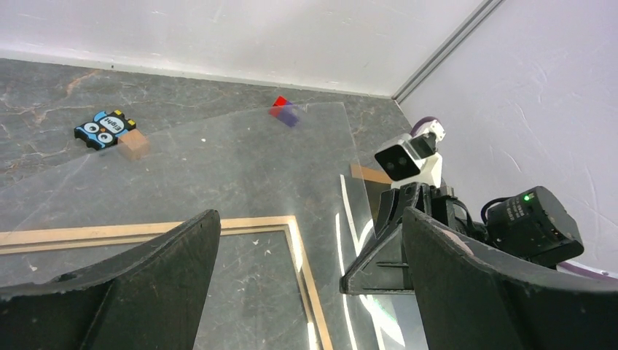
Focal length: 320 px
Any idea how far the surface at (x=548, y=169) is from the surface at (x=356, y=112), in mm?
468
Any idea how far the surface at (x=76, y=87) is from the surface at (x=544, y=90), in mm?
923
Any idea how far the surface at (x=31, y=214) is from the surface at (x=511, y=216), in mm?
525
What's the depth of the surface at (x=544, y=90) in this frame, in mm?
712
Say the depth of the surface at (x=356, y=112). (in mm)
836
How much distance separates the camera from the surface at (x=401, y=251), in mm?
271
Could you estimate how far the surface at (x=511, y=216) is from the camera, in mm?
286
Compared with the surface at (x=31, y=214), is the surface at (x=76, y=87) closer to the camera?
No.
